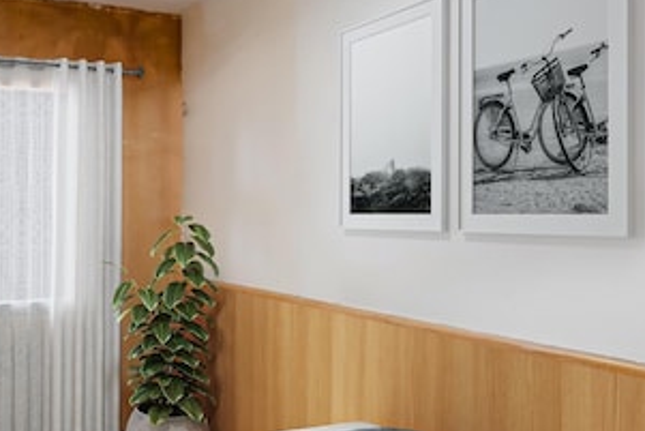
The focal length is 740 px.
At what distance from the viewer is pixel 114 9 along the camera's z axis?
4618mm

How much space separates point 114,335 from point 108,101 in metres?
1.44

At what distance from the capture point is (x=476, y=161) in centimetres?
243

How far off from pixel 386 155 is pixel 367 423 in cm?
102

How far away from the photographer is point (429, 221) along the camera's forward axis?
2.62m

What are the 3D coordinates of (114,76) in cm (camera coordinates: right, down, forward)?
(-128, -85, 451)

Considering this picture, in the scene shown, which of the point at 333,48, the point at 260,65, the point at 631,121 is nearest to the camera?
the point at 631,121

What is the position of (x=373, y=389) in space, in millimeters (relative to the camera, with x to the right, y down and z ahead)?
(191, 663, 2828)

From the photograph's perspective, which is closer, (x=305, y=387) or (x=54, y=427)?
(x=305, y=387)

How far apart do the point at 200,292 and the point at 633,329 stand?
8.43ft

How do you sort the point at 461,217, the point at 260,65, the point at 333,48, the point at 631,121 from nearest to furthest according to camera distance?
1. the point at 631,121
2. the point at 461,217
3. the point at 333,48
4. the point at 260,65

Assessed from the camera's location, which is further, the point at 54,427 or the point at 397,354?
the point at 54,427

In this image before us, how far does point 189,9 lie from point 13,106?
4.06ft

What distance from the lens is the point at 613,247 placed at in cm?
203

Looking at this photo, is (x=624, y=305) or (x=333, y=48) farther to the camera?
(x=333, y=48)

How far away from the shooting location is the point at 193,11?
462 centimetres

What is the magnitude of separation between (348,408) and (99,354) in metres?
2.07

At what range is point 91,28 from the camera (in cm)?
455

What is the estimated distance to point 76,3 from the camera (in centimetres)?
450

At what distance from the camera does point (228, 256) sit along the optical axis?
416 cm

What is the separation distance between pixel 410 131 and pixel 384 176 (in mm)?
209

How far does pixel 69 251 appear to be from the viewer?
4.35 metres

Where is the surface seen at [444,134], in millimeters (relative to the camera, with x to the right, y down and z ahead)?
(412, -276, 2576)
